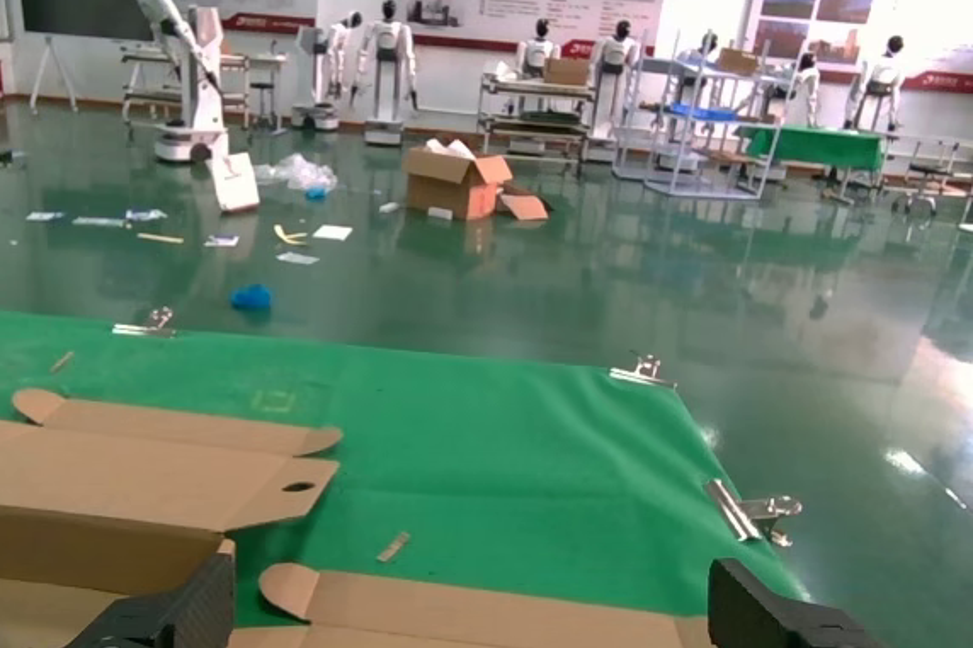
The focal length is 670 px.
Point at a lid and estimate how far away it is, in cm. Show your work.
Position in the image: (48, 410)
Endpoints: (14, 404), (332, 445)
Size in the image = sqrt((332 - 14)^2 + (445 - 404)^2) = 321 px
Real size: about 29.6 cm
Distance from the camera = focal length * real size / size in the image = 670 * 29.6 / 321 = 61.8 cm
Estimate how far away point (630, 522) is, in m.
0.530
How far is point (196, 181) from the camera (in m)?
4.708
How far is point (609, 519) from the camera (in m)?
0.533
